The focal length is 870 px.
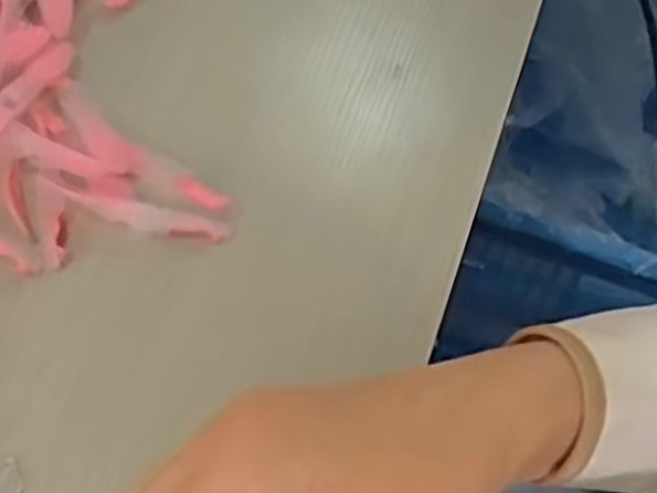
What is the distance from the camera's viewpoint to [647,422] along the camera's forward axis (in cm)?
29.1

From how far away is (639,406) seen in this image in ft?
0.94

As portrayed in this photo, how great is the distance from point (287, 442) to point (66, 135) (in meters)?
0.20

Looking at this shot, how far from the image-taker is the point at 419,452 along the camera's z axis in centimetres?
26.1

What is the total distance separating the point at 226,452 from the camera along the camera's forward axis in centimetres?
24.8

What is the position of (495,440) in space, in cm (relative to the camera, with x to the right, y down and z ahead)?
(5.1, 5.8, 26.8)

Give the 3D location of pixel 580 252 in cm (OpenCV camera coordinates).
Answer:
(22.9, 0.4, 78.9)

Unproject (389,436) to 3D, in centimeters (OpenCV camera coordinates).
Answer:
(1.8, 5.5, 26.0)

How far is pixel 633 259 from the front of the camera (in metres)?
0.78

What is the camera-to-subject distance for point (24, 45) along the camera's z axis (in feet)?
1.31

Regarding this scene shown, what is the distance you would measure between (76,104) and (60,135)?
21mm

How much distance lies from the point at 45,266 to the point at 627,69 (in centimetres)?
92.2

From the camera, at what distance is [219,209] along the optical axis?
37.6 centimetres

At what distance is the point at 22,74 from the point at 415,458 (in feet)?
0.83

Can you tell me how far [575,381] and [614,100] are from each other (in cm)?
94.1

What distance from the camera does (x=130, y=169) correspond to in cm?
38.5

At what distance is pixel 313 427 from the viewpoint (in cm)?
25.5
